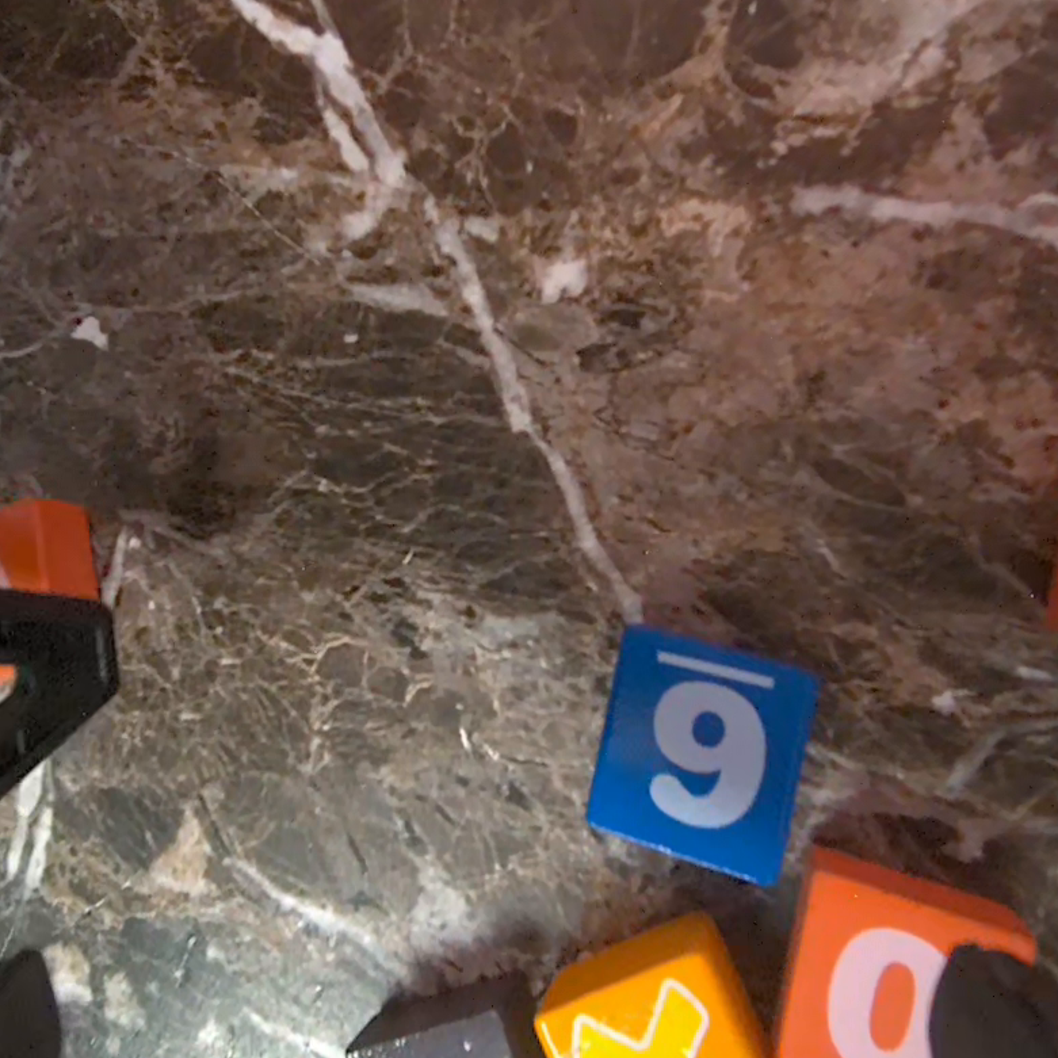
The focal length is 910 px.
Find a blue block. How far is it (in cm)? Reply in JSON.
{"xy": [711, 714], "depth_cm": 13.8}
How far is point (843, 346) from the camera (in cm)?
15.1
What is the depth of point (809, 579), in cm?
15.0
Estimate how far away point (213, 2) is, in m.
0.191
